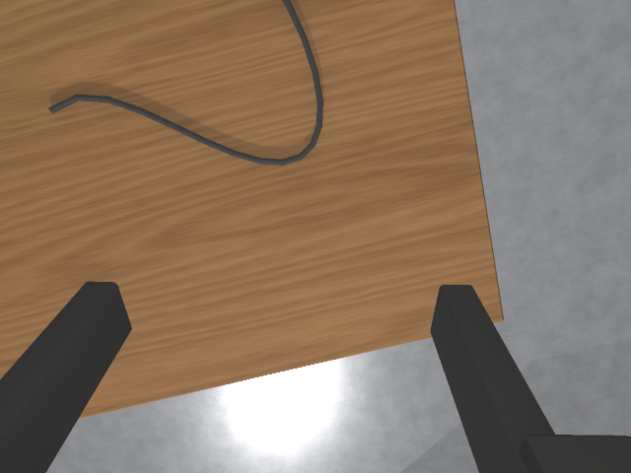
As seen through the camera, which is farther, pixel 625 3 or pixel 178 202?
pixel 625 3

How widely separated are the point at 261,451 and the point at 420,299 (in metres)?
1.03

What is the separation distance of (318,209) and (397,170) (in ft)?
0.23

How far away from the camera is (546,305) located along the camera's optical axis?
41.25 inches

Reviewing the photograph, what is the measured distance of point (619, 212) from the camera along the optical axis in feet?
3.27

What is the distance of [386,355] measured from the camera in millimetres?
1071

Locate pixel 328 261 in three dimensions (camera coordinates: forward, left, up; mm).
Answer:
(316, -11, -21)

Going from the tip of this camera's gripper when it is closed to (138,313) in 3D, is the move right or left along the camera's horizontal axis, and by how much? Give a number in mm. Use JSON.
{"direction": "left", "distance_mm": 139}

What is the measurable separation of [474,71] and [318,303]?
0.85 m

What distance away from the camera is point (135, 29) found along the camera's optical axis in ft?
0.92

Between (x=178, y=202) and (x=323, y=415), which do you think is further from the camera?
(x=323, y=415)

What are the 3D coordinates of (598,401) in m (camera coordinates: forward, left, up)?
(1.110, -0.832, -0.485)

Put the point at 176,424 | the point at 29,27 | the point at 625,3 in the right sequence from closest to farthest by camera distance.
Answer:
the point at 29,27 < the point at 625,3 < the point at 176,424

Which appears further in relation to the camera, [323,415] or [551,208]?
[323,415]

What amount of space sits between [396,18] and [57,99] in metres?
0.26

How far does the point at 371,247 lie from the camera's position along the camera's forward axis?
1.031ft

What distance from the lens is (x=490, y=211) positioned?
0.99 m

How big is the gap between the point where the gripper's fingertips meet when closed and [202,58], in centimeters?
23.4

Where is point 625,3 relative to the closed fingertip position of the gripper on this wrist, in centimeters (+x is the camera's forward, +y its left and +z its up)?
(77.2, -74.9, 57.8)

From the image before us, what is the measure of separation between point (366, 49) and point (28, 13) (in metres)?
0.25

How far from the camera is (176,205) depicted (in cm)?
30.5

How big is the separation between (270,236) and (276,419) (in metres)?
0.96

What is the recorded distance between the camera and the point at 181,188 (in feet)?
0.99

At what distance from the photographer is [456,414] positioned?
111.2cm

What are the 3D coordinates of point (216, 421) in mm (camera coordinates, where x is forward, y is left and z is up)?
(1105, 290, -541)

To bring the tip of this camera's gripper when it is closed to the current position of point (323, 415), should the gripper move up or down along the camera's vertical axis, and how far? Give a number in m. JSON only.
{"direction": "down", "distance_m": 0.500}

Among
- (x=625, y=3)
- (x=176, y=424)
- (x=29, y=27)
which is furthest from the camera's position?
(x=176, y=424)
